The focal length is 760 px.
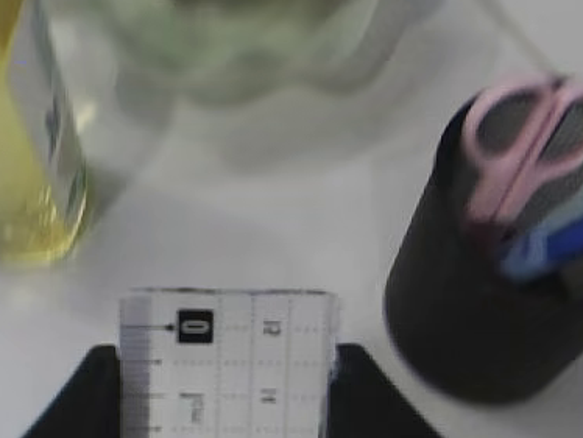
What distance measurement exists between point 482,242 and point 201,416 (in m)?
0.208

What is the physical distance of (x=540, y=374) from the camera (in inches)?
11.50

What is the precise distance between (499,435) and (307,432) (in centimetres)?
22.9

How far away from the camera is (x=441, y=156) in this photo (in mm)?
261

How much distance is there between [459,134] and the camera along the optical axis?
26.7 cm

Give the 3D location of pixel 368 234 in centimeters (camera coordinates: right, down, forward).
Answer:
(3.6, 0.7, 35.9)

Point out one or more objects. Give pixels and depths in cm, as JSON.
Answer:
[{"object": "pen holder", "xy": [507, 320], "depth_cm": 25.4}]

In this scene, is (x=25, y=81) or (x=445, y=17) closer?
(x=25, y=81)

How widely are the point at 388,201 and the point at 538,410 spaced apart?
0.110 metres

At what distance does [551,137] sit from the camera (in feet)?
0.910

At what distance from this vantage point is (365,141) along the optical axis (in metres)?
0.383

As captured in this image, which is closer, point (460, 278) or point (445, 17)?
point (460, 278)

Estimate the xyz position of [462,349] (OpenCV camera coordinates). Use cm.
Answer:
(6.2, 4.8, 28.8)

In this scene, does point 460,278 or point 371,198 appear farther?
point 371,198

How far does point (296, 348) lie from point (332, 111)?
0.291m

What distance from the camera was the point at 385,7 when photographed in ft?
1.394

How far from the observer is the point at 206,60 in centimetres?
40.0

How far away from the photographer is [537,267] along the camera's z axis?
289mm
